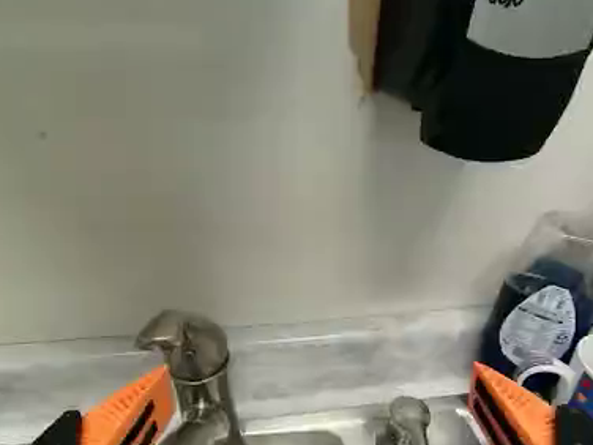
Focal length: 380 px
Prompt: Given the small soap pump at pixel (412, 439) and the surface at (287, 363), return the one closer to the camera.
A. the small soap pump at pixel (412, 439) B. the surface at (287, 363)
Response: A

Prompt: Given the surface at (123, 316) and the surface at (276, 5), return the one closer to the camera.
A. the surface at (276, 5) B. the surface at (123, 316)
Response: A

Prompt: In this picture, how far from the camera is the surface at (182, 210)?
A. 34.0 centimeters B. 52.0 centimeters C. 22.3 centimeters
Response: A

